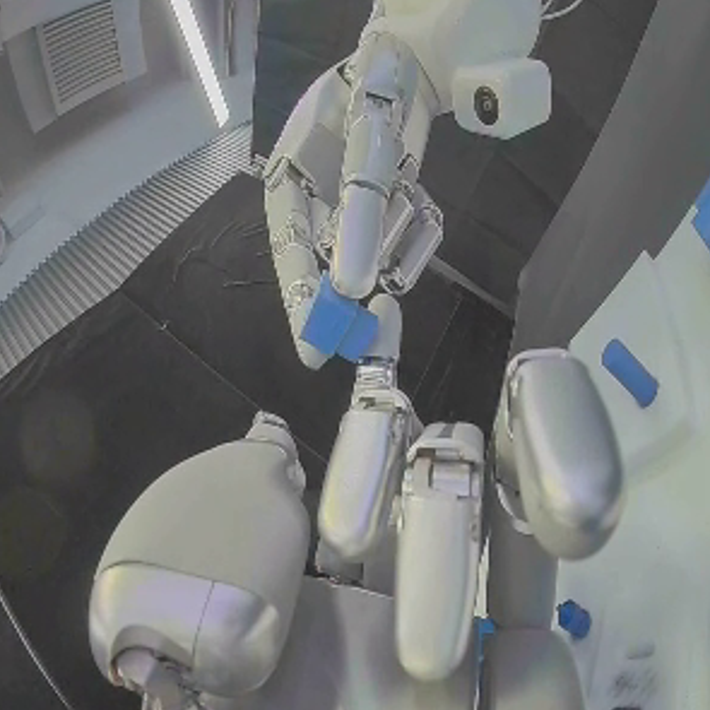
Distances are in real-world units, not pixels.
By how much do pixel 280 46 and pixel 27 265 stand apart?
132.7cm

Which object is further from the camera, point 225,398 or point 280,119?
point 280,119

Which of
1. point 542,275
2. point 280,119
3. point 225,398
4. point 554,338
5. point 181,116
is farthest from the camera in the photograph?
point 181,116

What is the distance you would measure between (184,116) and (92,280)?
47.85 inches

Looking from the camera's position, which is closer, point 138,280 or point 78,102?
point 138,280

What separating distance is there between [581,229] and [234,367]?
2.732ft

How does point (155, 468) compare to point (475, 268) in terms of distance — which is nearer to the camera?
point (155, 468)

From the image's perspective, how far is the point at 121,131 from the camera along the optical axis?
59.71 inches

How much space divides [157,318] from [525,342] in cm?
98.6

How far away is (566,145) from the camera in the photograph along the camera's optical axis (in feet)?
2.686

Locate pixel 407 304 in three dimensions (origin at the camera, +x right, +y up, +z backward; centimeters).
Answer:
(18.0, 13.8, -110.2)

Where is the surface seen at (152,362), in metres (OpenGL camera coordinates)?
(-0.585, -0.007, -0.824)

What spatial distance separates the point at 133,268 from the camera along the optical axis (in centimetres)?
100.7

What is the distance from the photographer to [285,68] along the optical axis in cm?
102.3

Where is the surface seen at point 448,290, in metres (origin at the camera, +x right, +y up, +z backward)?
(0.351, 0.196, -1.194)

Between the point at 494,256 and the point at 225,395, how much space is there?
3.309 feet

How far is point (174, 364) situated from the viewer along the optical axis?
83.5 cm

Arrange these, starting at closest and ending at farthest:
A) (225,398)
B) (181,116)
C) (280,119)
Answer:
(225,398)
(280,119)
(181,116)

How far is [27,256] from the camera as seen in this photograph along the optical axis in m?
0.996

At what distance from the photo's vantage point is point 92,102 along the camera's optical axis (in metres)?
1.426

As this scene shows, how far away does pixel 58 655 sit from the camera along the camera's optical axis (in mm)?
366

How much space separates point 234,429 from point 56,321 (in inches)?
32.03

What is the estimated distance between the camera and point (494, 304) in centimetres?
121.9
